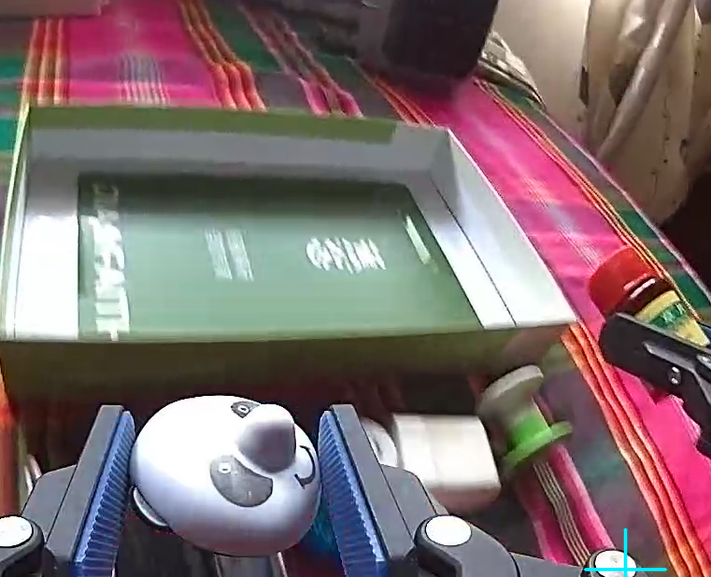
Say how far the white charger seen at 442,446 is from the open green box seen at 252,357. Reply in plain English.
The open green box seen at 252,357 lies at a distance from the white charger seen at 442,446 of about 0.076 meters.

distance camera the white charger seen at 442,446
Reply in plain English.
From the viewpoint of this photo, the white charger seen at 442,446 is 0.203 meters away.

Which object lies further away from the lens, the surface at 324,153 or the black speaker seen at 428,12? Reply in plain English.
As for the surface at 324,153 and the black speaker seen at 428,12, the farther away is the black speaker seen at 428,12.

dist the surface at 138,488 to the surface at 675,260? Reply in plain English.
A straight line from the surface at 138,488 to the surface at 675,260 would be 0.457 meters long.

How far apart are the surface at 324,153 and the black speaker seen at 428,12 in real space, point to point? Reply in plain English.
A straight line from the surface at 324,153 to the black speaker seen at 428,12 would be 0.206 meters long.

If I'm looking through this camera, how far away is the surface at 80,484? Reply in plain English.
As far as I can tell, the surface at 80,484 is 0.081 meters from the camera.

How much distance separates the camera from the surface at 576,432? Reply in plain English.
From where the picture was taken, the surface at 576,432 is about 0.260 meters away.

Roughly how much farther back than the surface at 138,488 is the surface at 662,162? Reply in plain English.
How much farther the surface at 662,162 is than the surface at 138,488 from the camera: 0.551 meters.

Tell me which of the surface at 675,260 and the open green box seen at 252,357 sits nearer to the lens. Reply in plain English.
Comparing the surface at 675,260 with the open green box seen at 252,357, the nearer to the camera is the open green box seen at 252,357.

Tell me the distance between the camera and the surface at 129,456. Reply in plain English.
The range from the camera to the surface at 129,456 is 0.107 meters.

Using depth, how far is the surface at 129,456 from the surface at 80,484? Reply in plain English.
Between the surface at 129,456 and the surface at 80,484, the distance is 0.026 meters.

